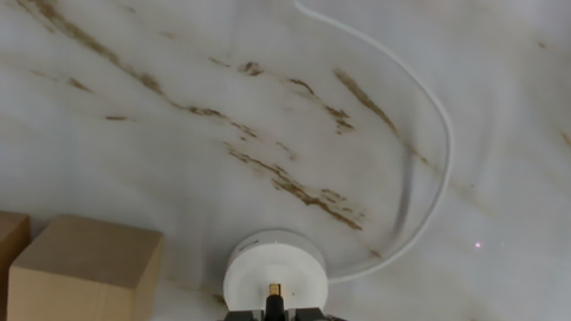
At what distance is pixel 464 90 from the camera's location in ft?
0.918

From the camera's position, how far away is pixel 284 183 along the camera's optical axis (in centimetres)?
29.8

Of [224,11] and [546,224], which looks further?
[546,224]

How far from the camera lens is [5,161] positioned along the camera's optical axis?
294mm

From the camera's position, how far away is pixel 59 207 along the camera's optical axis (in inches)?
11.94

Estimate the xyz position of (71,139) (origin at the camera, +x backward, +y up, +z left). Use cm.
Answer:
(-29.0, 1.1, 11.6)

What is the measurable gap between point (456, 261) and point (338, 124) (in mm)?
110

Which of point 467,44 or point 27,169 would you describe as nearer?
point 467,44

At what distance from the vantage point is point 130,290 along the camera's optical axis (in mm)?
255

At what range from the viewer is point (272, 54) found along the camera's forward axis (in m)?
0.274

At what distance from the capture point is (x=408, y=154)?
291mm

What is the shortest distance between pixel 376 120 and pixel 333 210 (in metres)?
0.057

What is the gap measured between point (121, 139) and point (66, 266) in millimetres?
72

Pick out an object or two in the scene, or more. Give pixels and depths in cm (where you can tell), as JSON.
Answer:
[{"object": "white lead", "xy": [449, 159], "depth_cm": 29.1}, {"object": "USB drive", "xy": [274, 301]}, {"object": "disc", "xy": [274, 267], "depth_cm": 29.2}]

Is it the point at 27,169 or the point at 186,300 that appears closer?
the point at 27,169

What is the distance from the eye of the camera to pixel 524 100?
282 millimetres

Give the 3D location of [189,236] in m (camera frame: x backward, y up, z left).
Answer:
(-0.309, -0.044, 0.056)

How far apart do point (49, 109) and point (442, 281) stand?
0.243 m
